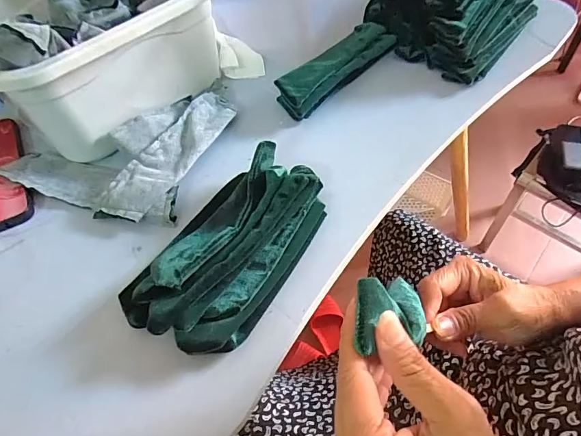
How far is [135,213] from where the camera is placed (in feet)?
1.23

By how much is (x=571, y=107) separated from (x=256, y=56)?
129.4cm

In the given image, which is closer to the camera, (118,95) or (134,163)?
(134,163)

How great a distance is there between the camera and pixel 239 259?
1.044 ft

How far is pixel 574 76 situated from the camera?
1.35 metres

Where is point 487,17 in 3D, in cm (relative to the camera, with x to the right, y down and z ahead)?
(24.2, -24.5, 46.0)

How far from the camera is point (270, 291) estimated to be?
0.32m

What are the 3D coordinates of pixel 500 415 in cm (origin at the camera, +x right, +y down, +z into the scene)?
(17.2, 16.1, 30.5)

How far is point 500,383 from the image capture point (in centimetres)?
32.4

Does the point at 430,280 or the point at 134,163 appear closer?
the point at 430,280

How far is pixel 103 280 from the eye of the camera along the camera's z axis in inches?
13.84

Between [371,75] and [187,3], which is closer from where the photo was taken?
[187,3]

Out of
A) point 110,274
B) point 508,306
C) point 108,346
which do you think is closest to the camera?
point 508,306

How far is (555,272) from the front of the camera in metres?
0.98

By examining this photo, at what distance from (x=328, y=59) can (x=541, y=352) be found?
1.243 ft

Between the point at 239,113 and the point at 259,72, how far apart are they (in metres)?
0.08

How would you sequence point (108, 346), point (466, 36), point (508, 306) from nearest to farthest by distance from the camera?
point (508, 306) → point (108, 346) → point (466, 36)

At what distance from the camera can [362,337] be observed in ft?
0.66

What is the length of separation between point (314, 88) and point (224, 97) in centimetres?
11.2

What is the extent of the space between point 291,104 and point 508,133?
3.836 ft

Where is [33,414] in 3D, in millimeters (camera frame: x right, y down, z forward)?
(-179, 138, 288)

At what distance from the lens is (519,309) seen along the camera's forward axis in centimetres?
27.9

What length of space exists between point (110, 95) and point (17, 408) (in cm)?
30.8
